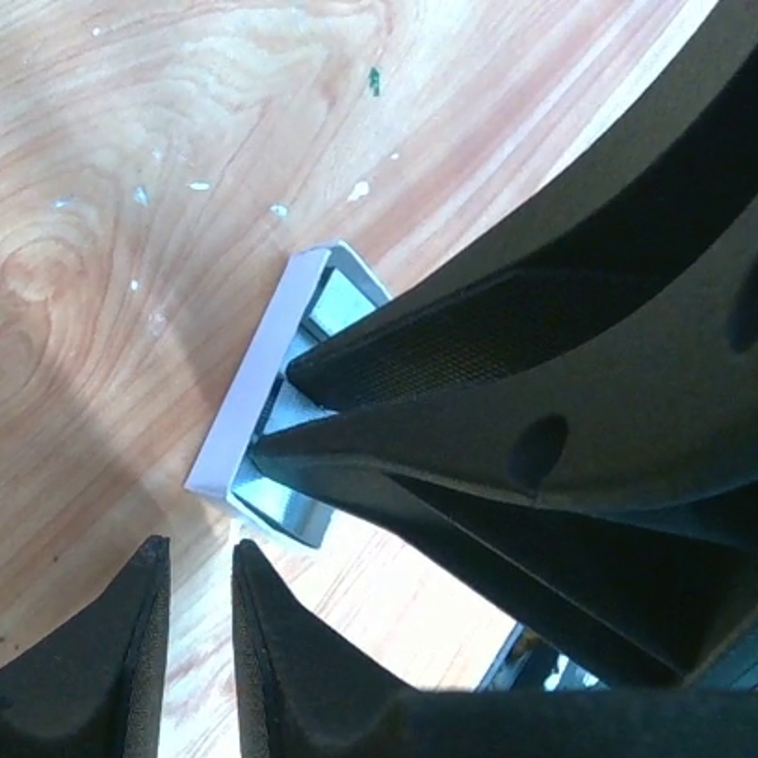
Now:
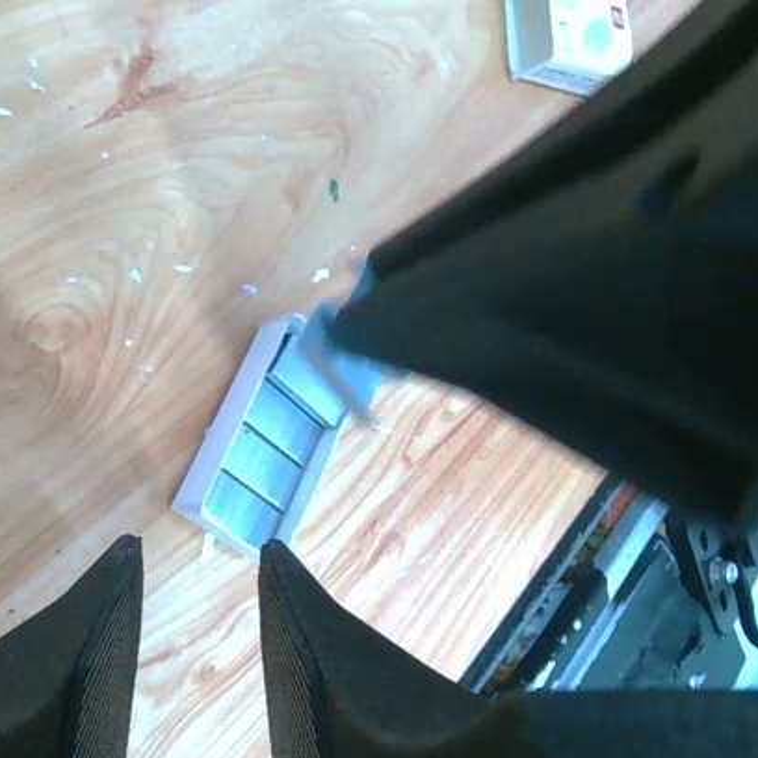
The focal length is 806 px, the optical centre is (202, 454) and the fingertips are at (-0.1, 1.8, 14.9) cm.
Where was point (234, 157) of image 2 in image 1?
[258, 36]
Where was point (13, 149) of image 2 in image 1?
out of view
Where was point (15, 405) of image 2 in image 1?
out of view
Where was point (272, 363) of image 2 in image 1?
[308, 304]
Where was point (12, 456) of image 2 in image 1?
out of view
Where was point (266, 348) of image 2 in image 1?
[299, 286]
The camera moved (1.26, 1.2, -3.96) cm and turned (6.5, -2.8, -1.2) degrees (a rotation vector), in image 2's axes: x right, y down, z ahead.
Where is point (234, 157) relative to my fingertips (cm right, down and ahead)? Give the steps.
Same point in image 1: (258, 36)
Lens distortion: small
Without the rotation = (258, 36) rotated by (-6.5, 2.8, 1.2) degrees = (301, 146)
Disparity in x = 301 - 234 = 67 px
Pixels from centre = 301 - 202 = 99 px
Depth = (focal length · move right - pixels from centre · move ahead) / disparity = (806 · 1.26 - 99 · (-3.96)) / 67 = (1015.56 - (-392.04)) / 67 = 1407.6 / 67 = 21.0 cm
Right of the camera = (x - centre x) · depth / focal length = (234 - 202) · 21.0 / 806 = 0.8 cm
Down from the camera = (y - centre y) · depth / focal length = (157 - 454) · 21.0 / 806 = -7.7 cm
From the fingertips = (right, down, depth) - fingertips = (0.8, -7.7, 21.0) - (-0.1, 1.8, 14.9) = (0.9, -9.5, 6.1) cm
Is that point where the fingertips would close? no
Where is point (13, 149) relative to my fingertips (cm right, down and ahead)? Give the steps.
Same point in image 1: out of view, so can't triangulate
Depth ≈ 17.2 cm
Right of the camera = (x - centre x) · depth / focal length = (13 - 202) · 17.2 / 806 = -4.0 cm
Down from the camera = (y - centre y) · depth / focal length = (149 - 454) · 17.2 / 806 = -6.5 cm
From the fingertips = (right, down, depth) - fingertips = (-4.0, -6.5, 17.2) - (-0.1, 1.8, 14.9) = (-3.9, -8.3, 2.3) cm
Is that point where the fingertips would close? no
